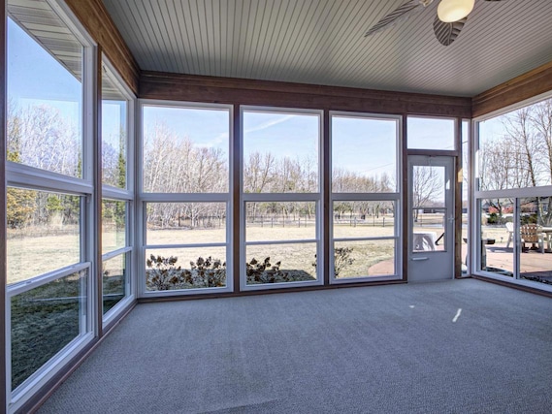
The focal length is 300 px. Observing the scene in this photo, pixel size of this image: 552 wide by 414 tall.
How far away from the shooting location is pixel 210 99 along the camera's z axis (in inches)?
175

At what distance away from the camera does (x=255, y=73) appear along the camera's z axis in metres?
4.33

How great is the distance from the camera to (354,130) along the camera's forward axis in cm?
503

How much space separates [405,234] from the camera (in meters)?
5.12

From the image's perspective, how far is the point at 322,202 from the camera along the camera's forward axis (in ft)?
15.9

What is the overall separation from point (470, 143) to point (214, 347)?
546cm

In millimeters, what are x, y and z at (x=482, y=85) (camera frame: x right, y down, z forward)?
(3390, -1987, 4816)

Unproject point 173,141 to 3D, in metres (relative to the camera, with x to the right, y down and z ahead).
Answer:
(-1.49, -0.96, 4.40)

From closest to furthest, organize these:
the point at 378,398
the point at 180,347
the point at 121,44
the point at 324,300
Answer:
the point at 378,398 < the point at 180,347 < the point at 121,44 < the point at 324,300

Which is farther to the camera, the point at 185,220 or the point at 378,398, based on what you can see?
the point at 185,220

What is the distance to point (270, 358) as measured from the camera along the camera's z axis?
259cm

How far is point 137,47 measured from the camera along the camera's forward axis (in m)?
3.66

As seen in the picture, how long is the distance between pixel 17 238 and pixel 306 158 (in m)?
3.74

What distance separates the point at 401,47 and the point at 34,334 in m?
4.53

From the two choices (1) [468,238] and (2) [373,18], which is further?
(1) [468,238]

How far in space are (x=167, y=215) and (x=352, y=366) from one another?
3151mm

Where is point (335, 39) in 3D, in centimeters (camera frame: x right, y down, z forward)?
(69, -195, 346)

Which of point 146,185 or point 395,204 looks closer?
point 146,185

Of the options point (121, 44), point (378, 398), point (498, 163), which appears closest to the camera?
point (378, 398)

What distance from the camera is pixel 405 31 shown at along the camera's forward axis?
3283 mm

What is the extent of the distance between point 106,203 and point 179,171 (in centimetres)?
125

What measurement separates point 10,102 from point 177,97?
2.68m

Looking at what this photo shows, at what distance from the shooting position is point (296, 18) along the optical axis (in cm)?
309
